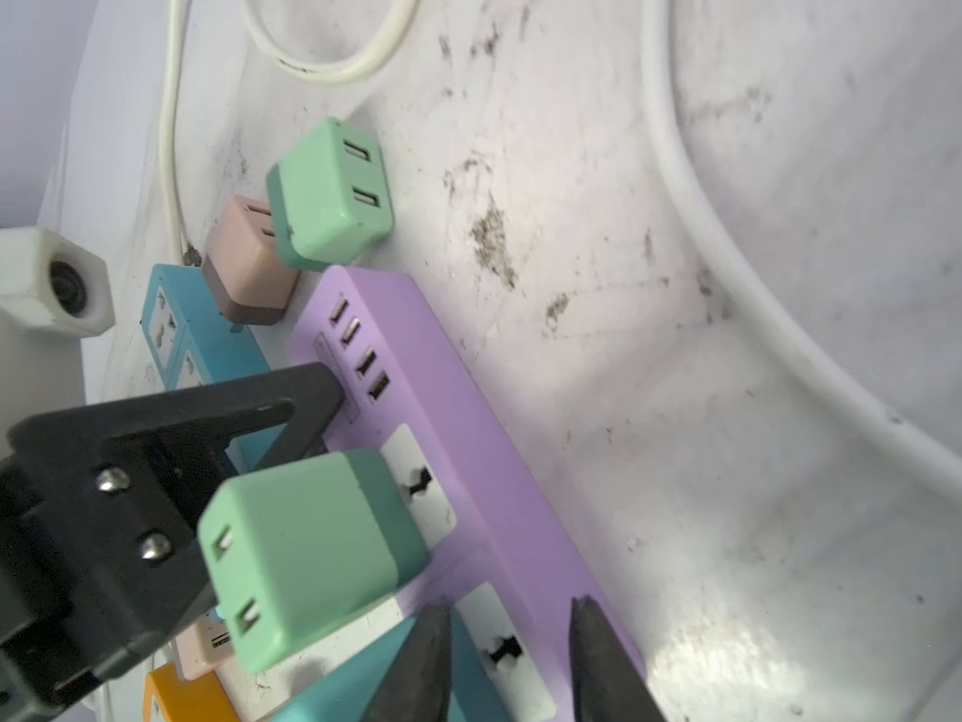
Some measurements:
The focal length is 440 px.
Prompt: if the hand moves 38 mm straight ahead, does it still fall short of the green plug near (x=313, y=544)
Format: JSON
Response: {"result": false}

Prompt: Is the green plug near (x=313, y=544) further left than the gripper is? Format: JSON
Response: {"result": true}

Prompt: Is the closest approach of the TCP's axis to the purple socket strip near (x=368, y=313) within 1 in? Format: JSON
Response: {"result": false}

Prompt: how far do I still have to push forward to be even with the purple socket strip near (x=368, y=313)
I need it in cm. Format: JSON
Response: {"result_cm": 7.4}

